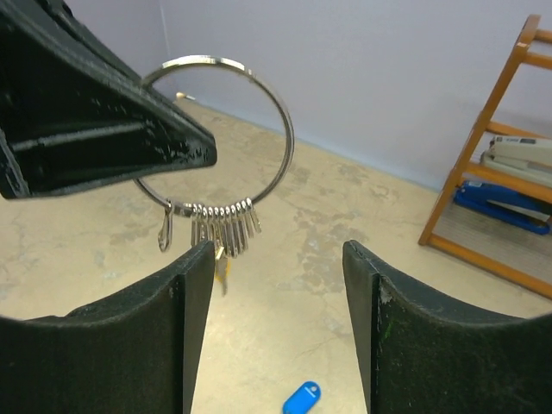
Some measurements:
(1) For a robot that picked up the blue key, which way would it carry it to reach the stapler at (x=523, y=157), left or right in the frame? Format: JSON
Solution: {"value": "right"}
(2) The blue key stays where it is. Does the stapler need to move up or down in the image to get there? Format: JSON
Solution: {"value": "down"}
